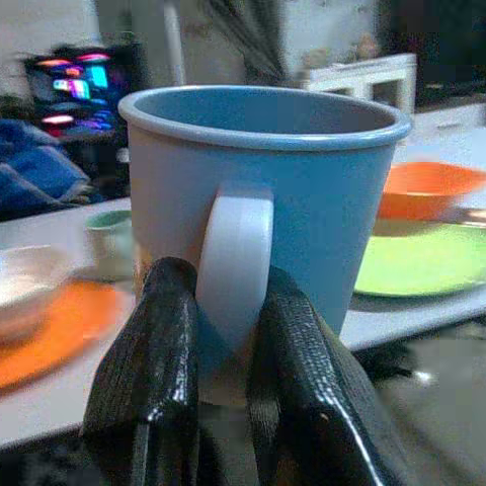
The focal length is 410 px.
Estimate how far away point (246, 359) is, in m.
0.079
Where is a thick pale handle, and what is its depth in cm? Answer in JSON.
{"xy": [237, 243], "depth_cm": 7.5}
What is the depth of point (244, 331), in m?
0.076
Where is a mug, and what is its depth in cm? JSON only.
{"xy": [255, 177], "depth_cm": 9.0}
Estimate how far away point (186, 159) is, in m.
0.094
